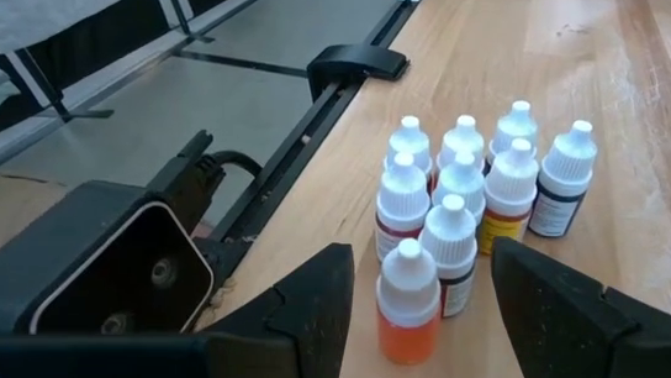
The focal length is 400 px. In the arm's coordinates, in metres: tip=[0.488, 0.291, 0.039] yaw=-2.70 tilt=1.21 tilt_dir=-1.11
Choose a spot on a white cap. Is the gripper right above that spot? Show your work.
White cap: pixel (406, 285)
Going straight down, the gripper lands at: (424, 254)
Error right in the image: about -0.006 m
Error up in the image: about -0.012 m
Image right, in the arm's axes = (cos(yaw), sin(yaw)) = (cos(-2.70), sin(-2.70)) = (-0.904, -0.427)
Image up, in the arm's axes = (-sin(yaw), cos(yaw)) = (0.427, -0.904)
Move = error right * image right + error up * image up = -0.006 * (-0.904, -0.427) + (-0.012) * (0.427, -0.904) = (0.000, 0.013) m
Target = tip + move = (0.488, 0.291) + (0.000, 0.013) = (0.488, 0.304) m
Length of the move = sqrt(0.000^2 + 0.013^2) = 0.013 m
Lined up (within 0.02 m)? 0.013 < 0.02, so yes
